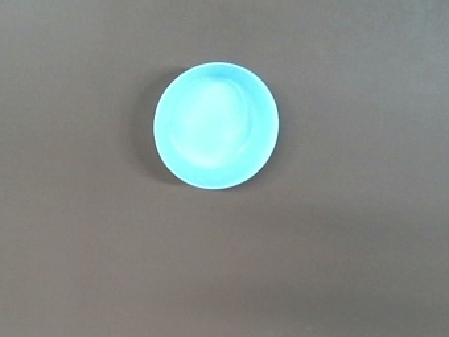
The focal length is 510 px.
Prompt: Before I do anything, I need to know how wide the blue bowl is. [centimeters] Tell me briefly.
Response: The blue bowl: about 12.0 cm.

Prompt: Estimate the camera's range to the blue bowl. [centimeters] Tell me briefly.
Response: Approximately 52.7 cm.

